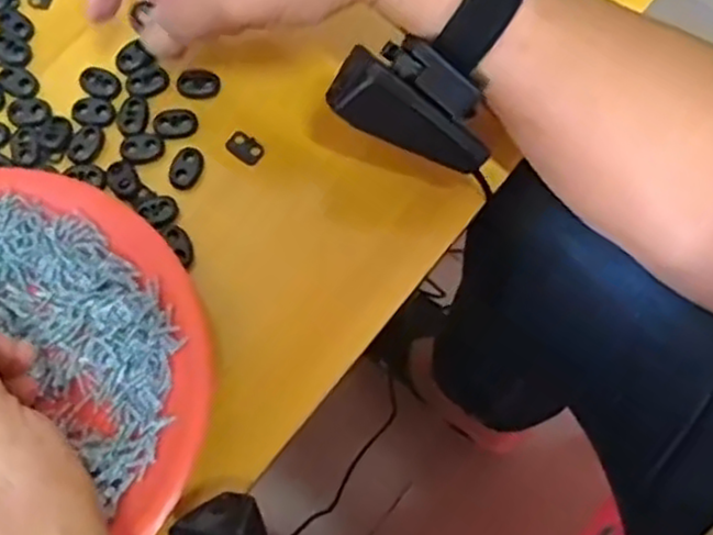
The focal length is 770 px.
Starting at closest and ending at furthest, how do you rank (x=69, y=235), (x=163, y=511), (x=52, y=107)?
(x=163, y=511) < (x=69, y=235) < (x=52, y=107)

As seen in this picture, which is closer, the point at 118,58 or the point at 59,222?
the point at 59,222

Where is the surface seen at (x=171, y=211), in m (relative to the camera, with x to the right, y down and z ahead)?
(-0.089, -0.027, 0.363)

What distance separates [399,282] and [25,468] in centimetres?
21.0

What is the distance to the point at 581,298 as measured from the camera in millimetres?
413

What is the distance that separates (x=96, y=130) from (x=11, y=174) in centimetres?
5.0

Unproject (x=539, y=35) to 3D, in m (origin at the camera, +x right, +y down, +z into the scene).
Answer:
(0.071, -0.090, 0.311)

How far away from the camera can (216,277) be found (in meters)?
0.380

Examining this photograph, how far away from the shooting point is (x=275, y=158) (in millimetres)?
385

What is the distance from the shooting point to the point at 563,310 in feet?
1.405

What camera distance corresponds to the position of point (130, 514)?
0.305 metres

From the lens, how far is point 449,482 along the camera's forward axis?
91.9cm

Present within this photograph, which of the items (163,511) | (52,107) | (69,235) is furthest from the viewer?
(52,107)

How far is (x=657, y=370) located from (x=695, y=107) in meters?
0.147

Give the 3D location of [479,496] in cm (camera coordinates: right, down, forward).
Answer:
(12.9, 24.4, 82.8)

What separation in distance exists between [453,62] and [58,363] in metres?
0.214

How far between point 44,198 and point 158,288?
0.069 meters

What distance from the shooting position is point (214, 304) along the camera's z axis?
1.239 feet

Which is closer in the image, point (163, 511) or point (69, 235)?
point (163, 511)

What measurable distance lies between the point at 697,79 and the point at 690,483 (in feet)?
0.684

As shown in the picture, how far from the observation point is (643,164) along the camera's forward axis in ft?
1.071

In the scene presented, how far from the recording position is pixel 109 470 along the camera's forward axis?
0.320 m
